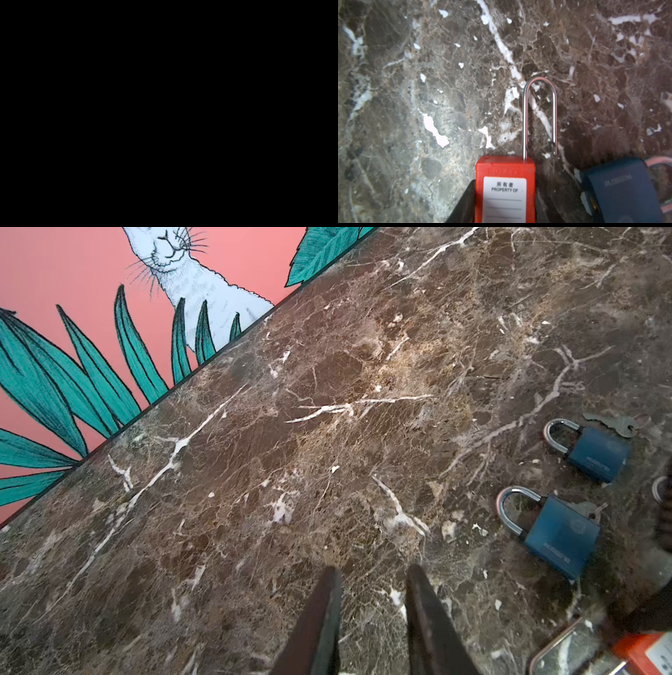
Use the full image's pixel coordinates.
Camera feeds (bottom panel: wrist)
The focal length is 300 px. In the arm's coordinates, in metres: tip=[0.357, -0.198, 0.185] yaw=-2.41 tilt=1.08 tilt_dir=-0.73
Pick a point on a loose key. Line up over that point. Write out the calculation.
Loose key: at (615, 424)
Going straight down, the gripper lands at: (410, 610)
Gap right in the picture ≈ 0.202 m
Gap up in the picture ≈ 0.133 m
Picture right, in the arm's axes = (cos(yaw), sin(yaw)) = (cos(-2.41), sin(-2.41)) = (-0.744, -0.668)
Picture up, in the arm's axes = (-sin(yaw), cos(yaw)) = (0.668, -0.744)
Move = gap right × picture right + gap up × picture up = 0.202 × (-0.744, -0.668) + 0.133 × (0.668, -0.744) = (-0.061, -0.234) m
New position = tip + move = (0.357, -0.198) + (-0.061, -0.234) = (0.296, -0.432) m
Length of the move = √((-0.061)² + (-0.234)²) = 0.242 m
Already lined up (within 0.02 m)? 0.242 ≥ 0.02, so no
